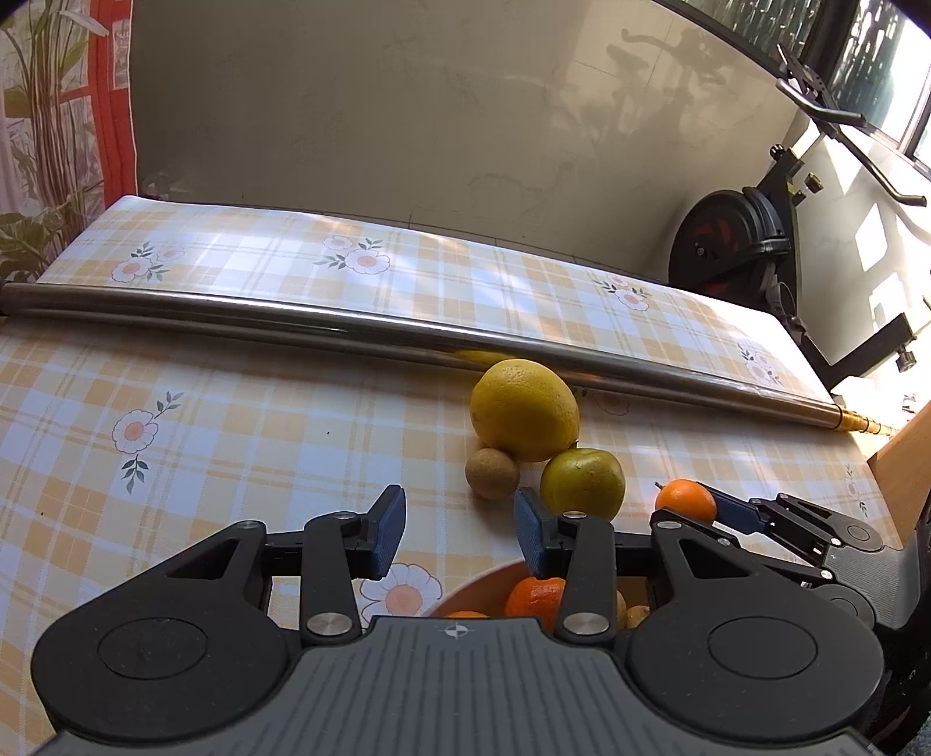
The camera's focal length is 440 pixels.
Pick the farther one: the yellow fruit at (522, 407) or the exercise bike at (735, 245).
the exercise bike
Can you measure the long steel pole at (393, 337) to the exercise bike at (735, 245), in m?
approx. 1.196 meters
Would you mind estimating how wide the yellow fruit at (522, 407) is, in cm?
approx. 6.3 centimeters
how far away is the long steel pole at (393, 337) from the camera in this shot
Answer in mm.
approx. 269 millimeters
